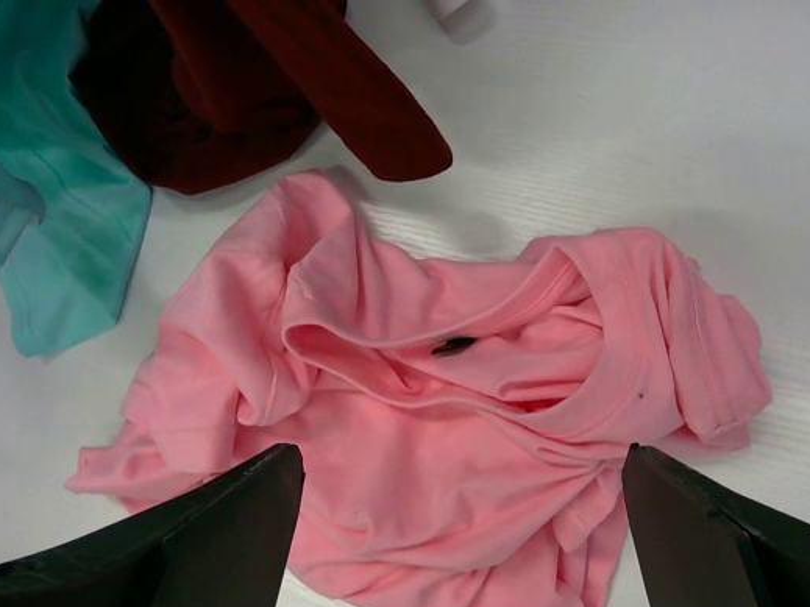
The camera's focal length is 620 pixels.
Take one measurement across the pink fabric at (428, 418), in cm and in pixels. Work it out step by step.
Actual size ≈ 20.5 cm
Endpoints: (352, 602), (494, 262)
Apparent size = sqrt((494 - 352)^2 + (602 - 262)^2) = 368 px
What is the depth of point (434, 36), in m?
0.36
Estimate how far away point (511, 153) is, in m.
0.34
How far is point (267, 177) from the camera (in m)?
0.39
